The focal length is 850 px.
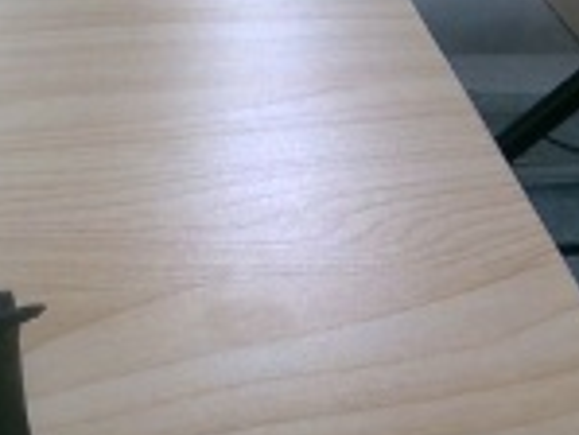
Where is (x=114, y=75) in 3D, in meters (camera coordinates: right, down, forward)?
(-0.058, -0.046, 0.284)

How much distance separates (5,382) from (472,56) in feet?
6.122

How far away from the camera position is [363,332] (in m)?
0.183

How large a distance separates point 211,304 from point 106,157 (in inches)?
2.80

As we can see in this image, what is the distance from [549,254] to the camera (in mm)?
206

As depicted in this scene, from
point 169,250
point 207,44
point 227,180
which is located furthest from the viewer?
point 207,44

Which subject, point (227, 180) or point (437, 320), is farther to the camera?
point (227, 180)

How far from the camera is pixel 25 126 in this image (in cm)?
25.6

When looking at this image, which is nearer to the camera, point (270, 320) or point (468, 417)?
point (468, 417)

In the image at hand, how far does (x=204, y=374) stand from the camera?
0.172 metres

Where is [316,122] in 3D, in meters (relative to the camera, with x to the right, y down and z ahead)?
(0.008, -0.028, 0.259)

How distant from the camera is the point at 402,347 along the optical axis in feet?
0.588

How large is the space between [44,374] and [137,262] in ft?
0.132

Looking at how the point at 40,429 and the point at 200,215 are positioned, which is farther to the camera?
the point at 200,215

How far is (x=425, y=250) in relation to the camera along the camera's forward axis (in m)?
0.208

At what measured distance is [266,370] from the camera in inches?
6.81

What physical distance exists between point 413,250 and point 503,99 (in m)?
1.563

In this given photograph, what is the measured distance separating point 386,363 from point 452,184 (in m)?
0.073

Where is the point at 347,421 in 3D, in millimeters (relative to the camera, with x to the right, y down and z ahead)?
(11, 40, 162)

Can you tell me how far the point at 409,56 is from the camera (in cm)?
29.9

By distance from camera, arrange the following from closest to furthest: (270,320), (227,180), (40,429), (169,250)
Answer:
(40,429) < (270,320) < (169,250) < (227,180)

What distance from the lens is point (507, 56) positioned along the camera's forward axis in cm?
186.9
